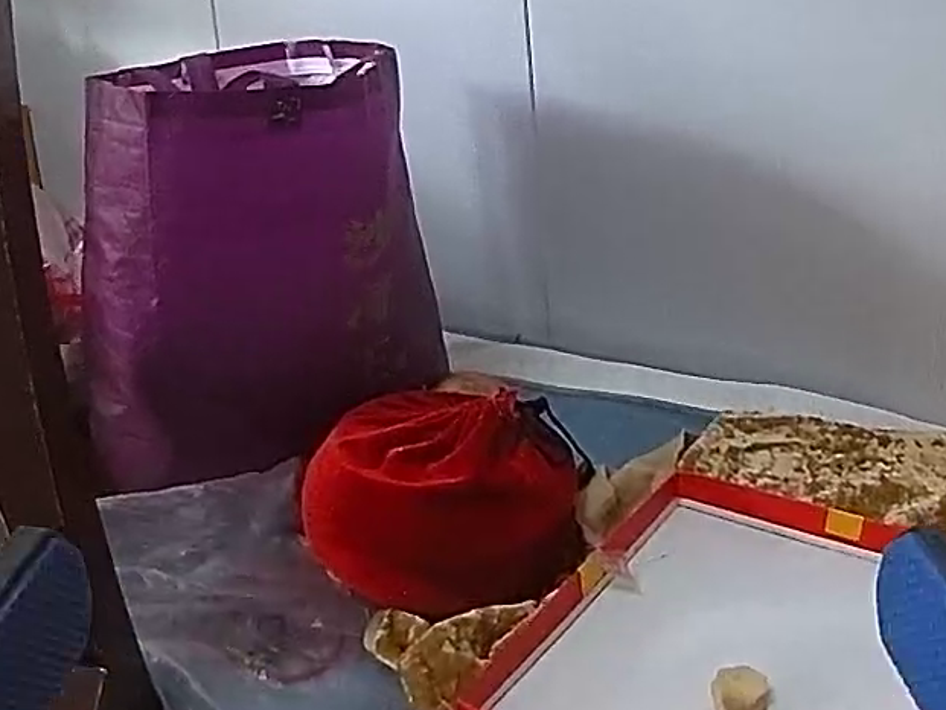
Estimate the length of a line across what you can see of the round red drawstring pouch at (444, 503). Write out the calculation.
True size ≈ 17.1 cm
Edges: (300, 503), (575, 503)
Size in the image = 575 - 300 = 275 px
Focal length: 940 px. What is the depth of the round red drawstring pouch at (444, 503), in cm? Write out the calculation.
Depth = focal length · true size / size in the image = 940 · 17.1 / 275 = 58.5 cm
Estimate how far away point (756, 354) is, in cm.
77.0
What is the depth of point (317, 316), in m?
0.613
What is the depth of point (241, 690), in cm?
47.9
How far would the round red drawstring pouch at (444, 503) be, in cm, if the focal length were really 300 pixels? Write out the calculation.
Depth = focal length · true size / size in the image = 300 · 17.1 / 275 = 18.7 cm
